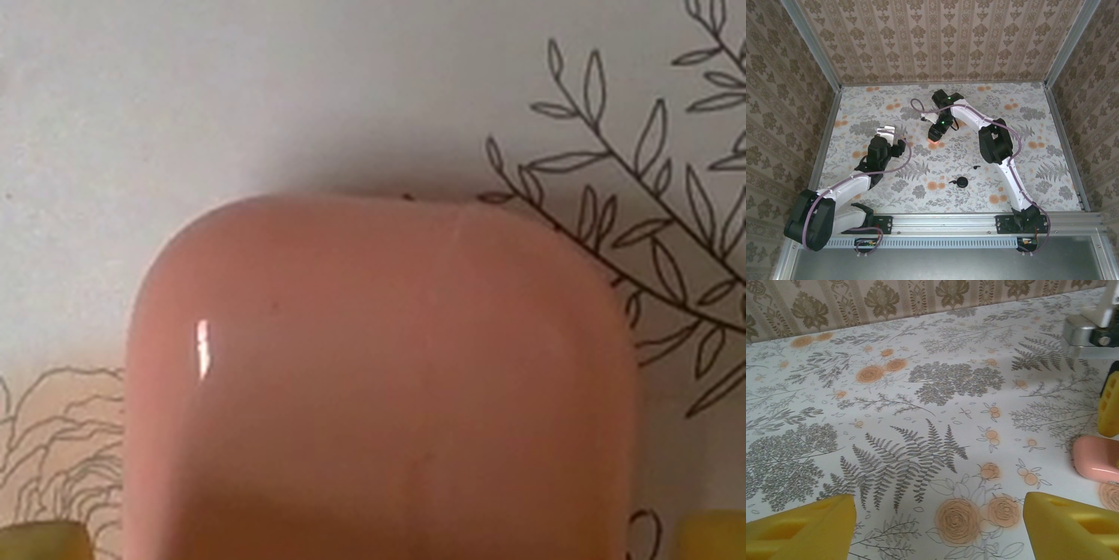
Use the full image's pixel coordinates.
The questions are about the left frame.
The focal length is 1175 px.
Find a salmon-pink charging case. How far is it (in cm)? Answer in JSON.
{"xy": [379, 531], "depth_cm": 9.0}
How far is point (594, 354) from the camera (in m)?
0.090
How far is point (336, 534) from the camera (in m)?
0.091
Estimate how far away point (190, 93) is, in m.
0.116
